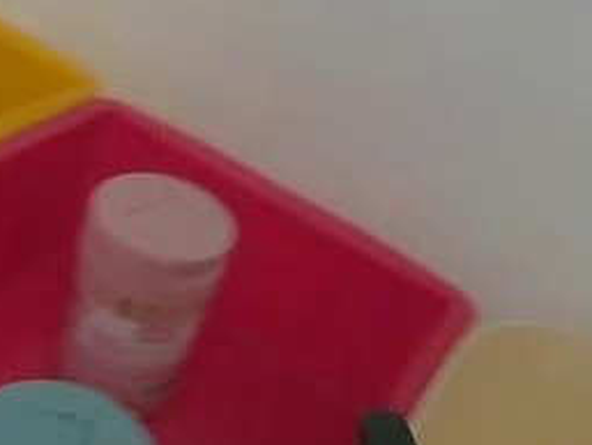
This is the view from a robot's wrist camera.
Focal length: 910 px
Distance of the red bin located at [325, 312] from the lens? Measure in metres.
approx. 0.361 m
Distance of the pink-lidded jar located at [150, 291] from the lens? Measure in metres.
approx. 0.288 m
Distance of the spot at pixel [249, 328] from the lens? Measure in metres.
approx. 0.381 m
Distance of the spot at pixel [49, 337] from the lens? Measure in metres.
approx. 0.350 m
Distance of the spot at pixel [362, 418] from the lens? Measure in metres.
approx. 0.174 m
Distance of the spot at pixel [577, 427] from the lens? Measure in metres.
approx. 0.354 m
